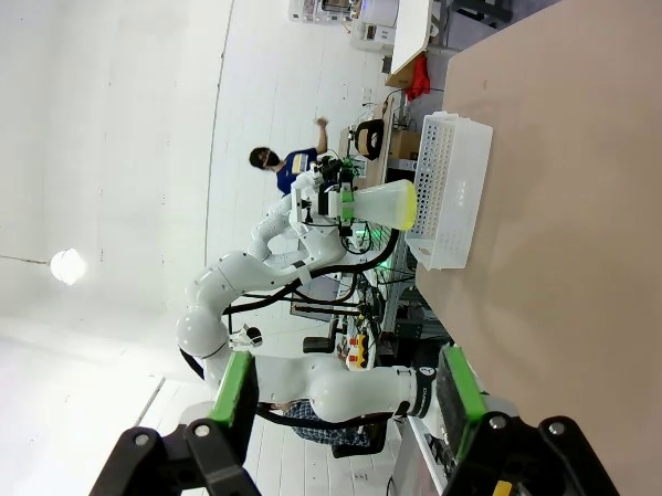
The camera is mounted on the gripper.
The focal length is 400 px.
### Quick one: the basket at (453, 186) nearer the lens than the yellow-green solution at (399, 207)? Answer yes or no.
yes

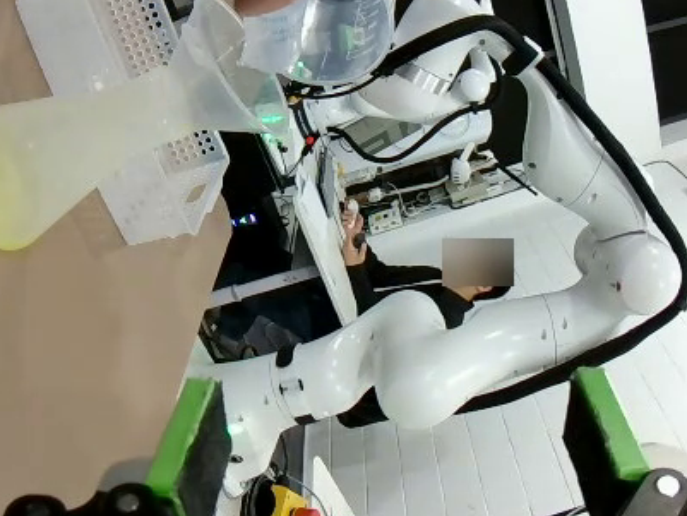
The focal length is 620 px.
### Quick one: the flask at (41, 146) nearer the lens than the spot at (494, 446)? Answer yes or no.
yes

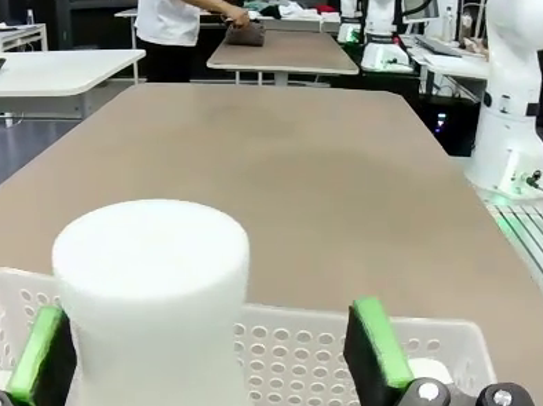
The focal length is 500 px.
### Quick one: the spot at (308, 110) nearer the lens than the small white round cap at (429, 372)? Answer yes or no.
no

